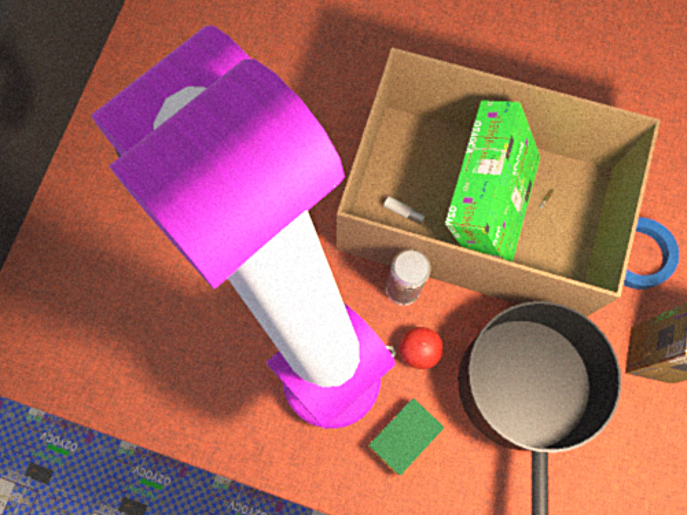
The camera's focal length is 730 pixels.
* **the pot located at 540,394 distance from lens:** 107.5 centimeters
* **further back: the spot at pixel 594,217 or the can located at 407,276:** The spot at pixel 594,217
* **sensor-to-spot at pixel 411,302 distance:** 110.1 centimeters
